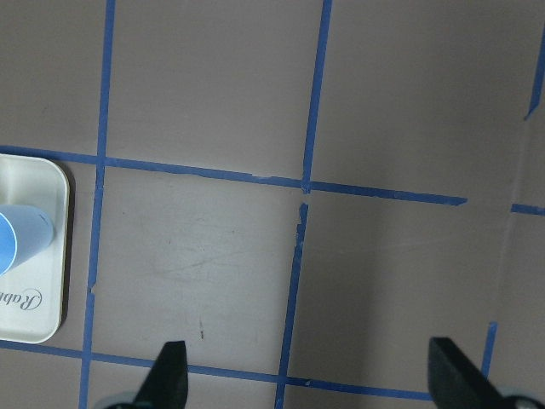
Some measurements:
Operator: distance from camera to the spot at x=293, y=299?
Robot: About 18.6 inches.
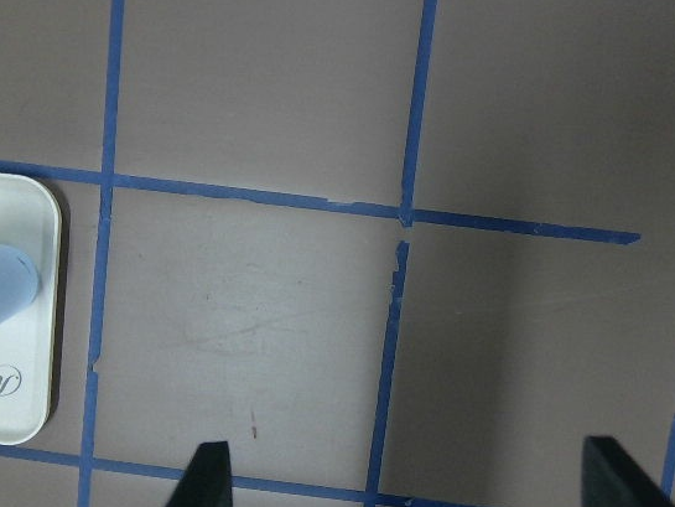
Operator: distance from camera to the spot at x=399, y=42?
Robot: About 17.3 inches.
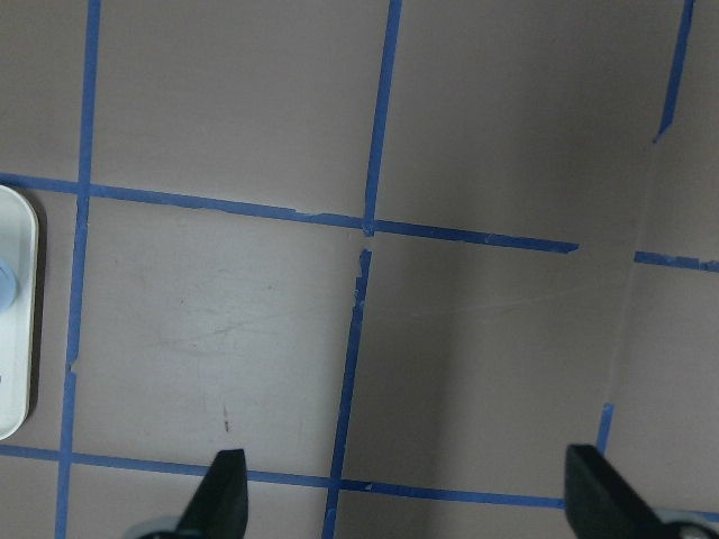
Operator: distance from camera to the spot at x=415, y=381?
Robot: About 18.5 inches.
